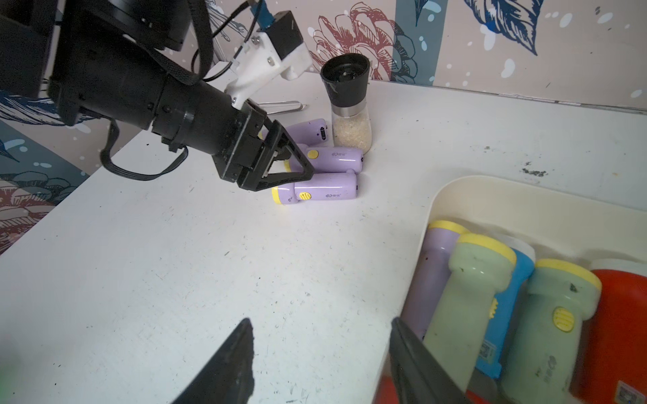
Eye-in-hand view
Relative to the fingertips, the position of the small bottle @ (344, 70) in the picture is higher.
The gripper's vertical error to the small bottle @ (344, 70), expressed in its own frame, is 10 centimeters up.
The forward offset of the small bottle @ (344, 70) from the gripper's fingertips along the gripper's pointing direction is 27 centimeters.
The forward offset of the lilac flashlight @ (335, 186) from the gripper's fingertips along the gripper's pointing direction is 23 centimeters.
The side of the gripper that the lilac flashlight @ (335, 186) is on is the right.
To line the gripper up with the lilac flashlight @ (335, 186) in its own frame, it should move 2 centimeters right and 4 centimeters down.
